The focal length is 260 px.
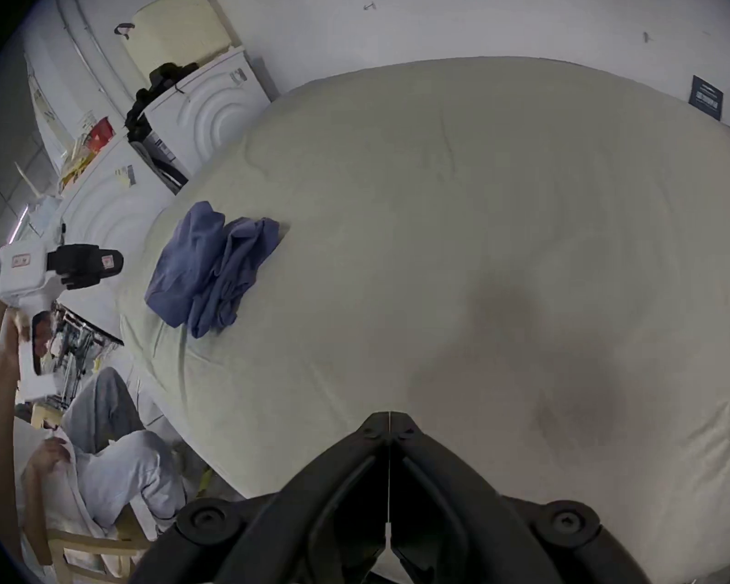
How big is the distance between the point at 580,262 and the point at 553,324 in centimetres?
6.3

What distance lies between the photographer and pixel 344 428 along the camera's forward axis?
0.174 metres

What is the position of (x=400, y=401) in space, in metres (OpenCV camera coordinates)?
(0.024, 0.075, 0.168)

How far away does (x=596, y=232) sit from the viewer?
0.534ft

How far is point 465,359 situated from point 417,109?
0.420m

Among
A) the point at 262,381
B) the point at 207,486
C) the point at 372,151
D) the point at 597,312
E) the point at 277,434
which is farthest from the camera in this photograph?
the point at 207,486

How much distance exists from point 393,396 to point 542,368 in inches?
4.15

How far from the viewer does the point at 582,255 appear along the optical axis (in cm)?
16.1

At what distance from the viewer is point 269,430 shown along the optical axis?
0.194 meters

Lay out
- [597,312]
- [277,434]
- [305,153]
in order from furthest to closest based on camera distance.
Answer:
[305,153], [277,434], [597,312]

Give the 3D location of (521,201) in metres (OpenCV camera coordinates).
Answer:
(0.145, -0.088, 0.207)

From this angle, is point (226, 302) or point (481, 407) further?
point (226, 302)

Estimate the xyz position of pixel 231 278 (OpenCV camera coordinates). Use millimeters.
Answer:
(-151, -16, 272)

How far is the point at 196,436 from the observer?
0.220 m

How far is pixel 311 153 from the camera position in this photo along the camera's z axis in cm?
40.2

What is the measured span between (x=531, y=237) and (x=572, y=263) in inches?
1.63

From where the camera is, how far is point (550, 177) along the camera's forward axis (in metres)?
0.208

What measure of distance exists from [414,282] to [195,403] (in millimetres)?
270

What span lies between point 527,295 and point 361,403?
14.6 centimetres

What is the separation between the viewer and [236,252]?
274mm

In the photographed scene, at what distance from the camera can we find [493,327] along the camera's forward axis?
16.7cm

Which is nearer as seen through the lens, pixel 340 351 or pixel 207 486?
pixel 340 351

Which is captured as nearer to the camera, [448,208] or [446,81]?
[448,208]
